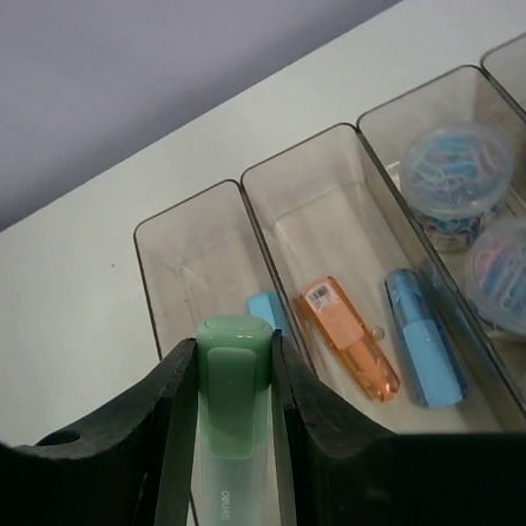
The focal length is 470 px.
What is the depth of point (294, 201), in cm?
33.5
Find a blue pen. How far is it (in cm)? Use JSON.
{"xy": [434, 368], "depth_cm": 25.1}
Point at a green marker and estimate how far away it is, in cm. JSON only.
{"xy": [232, 342], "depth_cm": 13.4}
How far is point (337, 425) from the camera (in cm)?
7.8
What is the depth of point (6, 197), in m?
0.451
